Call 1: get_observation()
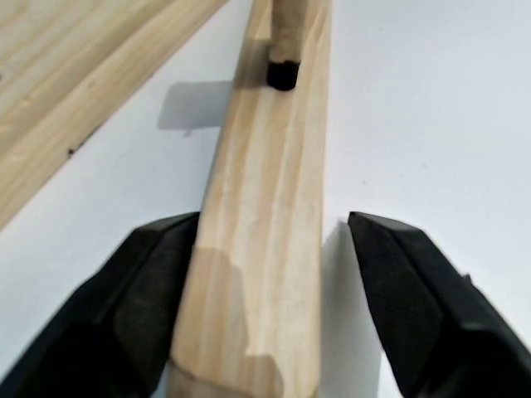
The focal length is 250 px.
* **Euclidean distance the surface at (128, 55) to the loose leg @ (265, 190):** 11.9cm
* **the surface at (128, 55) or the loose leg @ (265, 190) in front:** The loose leg @ (265, 190)
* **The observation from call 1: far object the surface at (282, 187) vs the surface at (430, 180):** The surface at (430, 180)
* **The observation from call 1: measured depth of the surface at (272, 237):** 7.7cm
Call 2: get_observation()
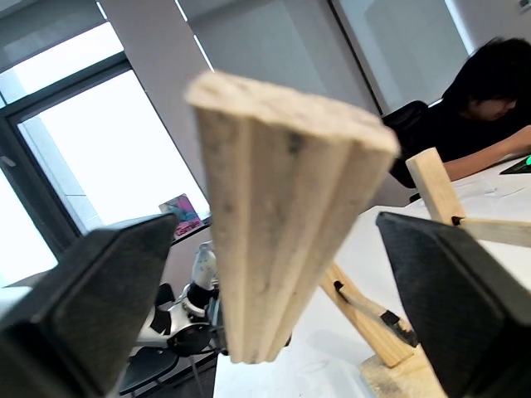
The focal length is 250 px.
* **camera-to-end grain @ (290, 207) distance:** 7.1cm
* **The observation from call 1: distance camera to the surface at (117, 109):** 13.4cm
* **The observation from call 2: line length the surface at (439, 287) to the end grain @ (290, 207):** 4.1cm
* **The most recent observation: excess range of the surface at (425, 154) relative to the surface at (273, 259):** 23.7cm
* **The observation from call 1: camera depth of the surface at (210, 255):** 7.4cm
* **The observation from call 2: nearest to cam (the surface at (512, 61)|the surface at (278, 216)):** The surface at (278, 216)
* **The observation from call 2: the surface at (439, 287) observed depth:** 6.0cm
